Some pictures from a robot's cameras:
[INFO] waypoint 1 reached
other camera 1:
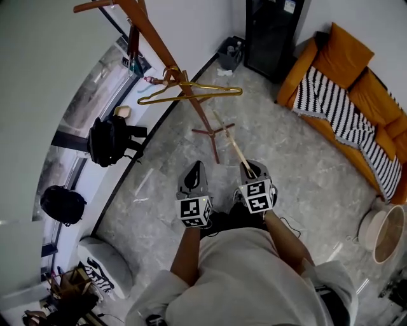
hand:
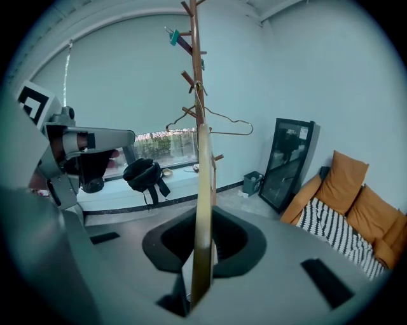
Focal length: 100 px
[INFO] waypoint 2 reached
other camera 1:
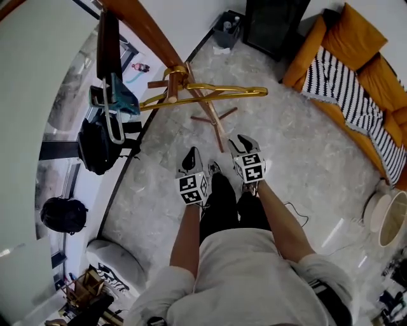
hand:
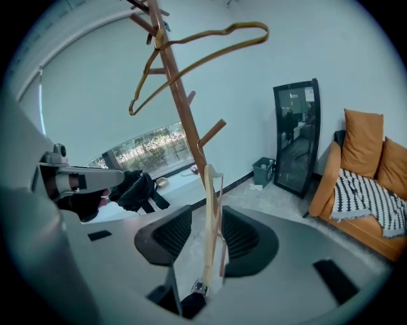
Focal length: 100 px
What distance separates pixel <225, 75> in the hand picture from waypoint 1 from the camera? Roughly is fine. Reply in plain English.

I'd say 80 centimeters.

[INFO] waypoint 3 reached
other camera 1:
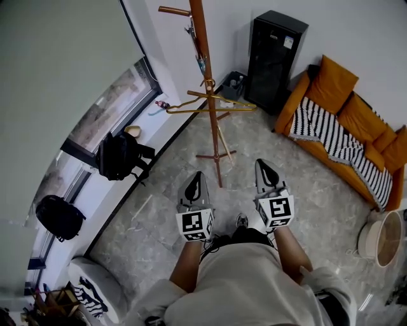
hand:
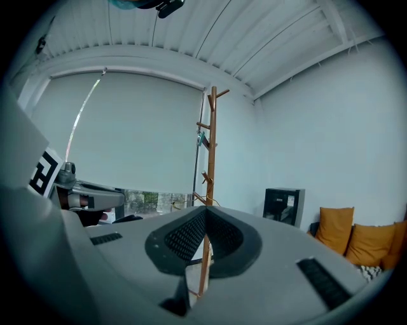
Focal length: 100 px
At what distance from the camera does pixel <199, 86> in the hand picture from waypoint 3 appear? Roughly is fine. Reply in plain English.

Close to 139 centimeters.

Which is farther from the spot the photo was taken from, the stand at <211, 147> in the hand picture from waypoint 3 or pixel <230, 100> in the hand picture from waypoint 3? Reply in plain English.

Pixel <230, 100> in the hand picture from waypoint 3.

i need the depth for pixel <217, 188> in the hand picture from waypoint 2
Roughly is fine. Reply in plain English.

Roughly 106 centimeters.

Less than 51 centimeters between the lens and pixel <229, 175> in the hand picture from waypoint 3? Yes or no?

No.

